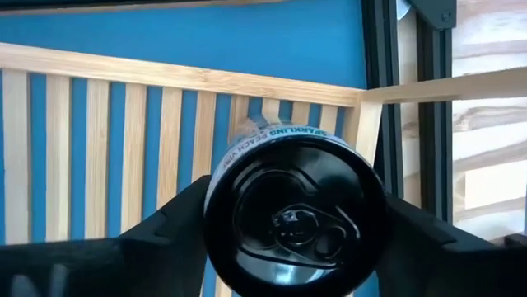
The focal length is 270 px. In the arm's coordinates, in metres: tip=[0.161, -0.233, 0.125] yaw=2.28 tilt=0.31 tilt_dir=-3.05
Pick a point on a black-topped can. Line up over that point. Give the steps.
Black-topped can: pixel (297, 233)
Spot straight below the gripper: (291, 195)
Error right in the picture: about -0.006 m (as if seen from straight overhead; perspective puts the point's pixel right of the landing spot)
Error up in the picture: about -0.003 m
Picture right, in the arm's axes = (cos(yaw), sin(yaw)) = (cos(2.28), sin(2.28)) = (-0.651, 0.759)
Picture up, in the arm's axes = (-sin(yaw), cos(yaw)) = (-0.759, -0.651)
Move = error right * picture right + error up * picture up = -0.006 * (-0.651, 0.759) + (-0.003) * (-0.759, -0.651) = (0.006, -0.003) m
Target = tip + move = (0.161, -0.233) + (0.006, -0.003) = (0.167, -0.236) m
Distance to move = sqrt(0.006^2 + (-0.003)^2) = 0.007 m
Already lined up (within 0.02 m)? 0.007 < 0.02, so yes
